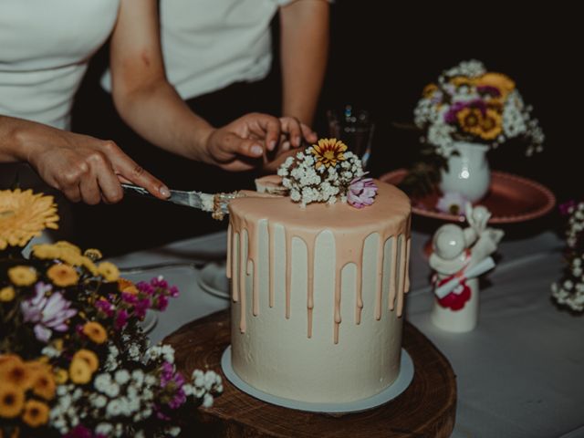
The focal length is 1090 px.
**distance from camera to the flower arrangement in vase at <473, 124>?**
Measured from the camera, the flower arrangement in vase at <473, 124> is 1463 mm away.

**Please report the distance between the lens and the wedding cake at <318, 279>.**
The distance from the camera to the wedding cake at <318, 279> is 1030 mm.

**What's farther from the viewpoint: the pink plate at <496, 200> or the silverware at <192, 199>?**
Looking at the pink plate at <496, 200> and the silverware at <192, 199>, the one further back is the pink plate.

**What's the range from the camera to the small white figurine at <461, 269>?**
The camera sees the small white figurine at <461, 269> at a depth of 1213 mm.

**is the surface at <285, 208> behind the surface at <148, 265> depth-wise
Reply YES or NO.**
NO

